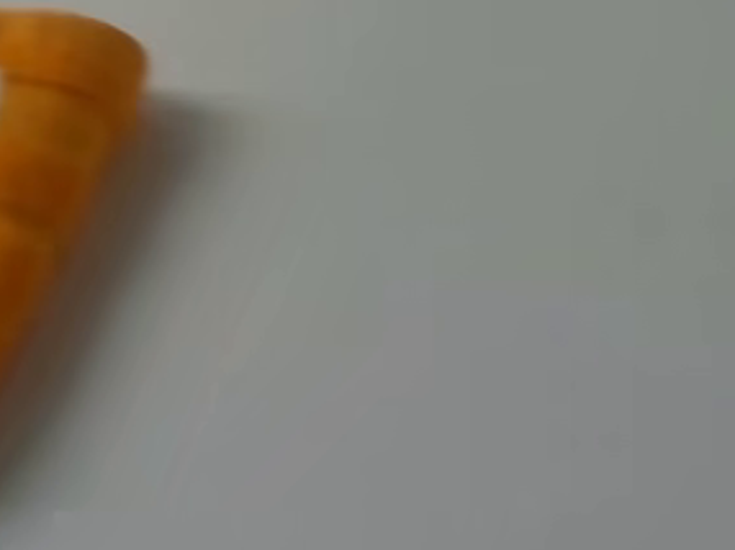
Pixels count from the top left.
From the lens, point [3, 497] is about 44 cm away.
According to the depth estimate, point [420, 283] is 48 cm from the camera.
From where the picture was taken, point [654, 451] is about 43 cm away.
